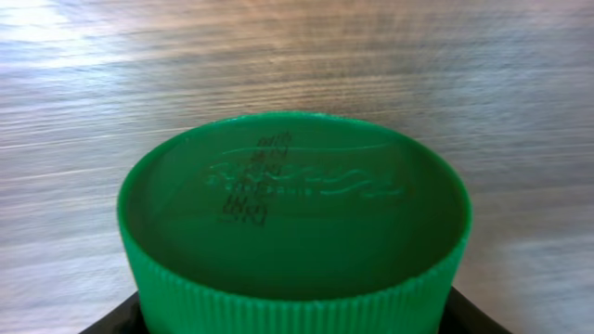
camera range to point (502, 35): 138 mm
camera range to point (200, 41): 127 mm
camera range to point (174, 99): 133 mm
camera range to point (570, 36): 141 mm
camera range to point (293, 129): 127 mm
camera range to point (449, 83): 143 mm
